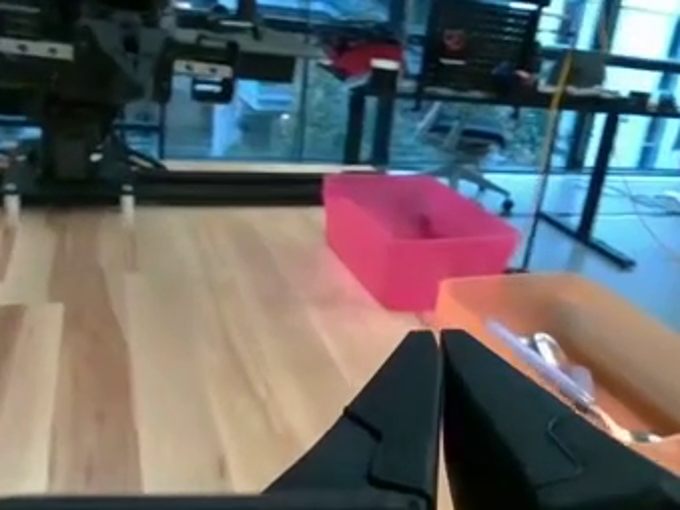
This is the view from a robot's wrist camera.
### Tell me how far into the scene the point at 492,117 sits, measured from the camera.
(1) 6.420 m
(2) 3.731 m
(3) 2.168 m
2

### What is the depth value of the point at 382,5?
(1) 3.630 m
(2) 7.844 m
1

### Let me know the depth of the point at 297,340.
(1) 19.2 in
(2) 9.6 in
1

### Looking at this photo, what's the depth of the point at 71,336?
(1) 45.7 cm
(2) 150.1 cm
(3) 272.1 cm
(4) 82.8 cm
1

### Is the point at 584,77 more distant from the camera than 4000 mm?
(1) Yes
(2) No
2

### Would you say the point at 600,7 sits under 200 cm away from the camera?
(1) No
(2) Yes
1

